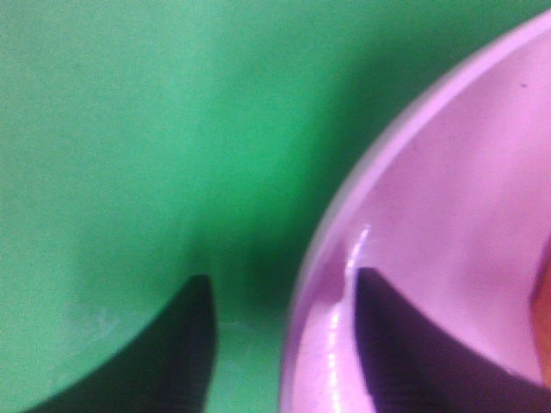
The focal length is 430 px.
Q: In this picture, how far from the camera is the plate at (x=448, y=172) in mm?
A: The plate at (x=448, y=172) sits about 111 mm away.
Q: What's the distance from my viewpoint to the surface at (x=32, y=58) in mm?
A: 101 mm, roughly.
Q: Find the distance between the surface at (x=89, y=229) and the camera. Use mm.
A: Somewhere near 112 mm.
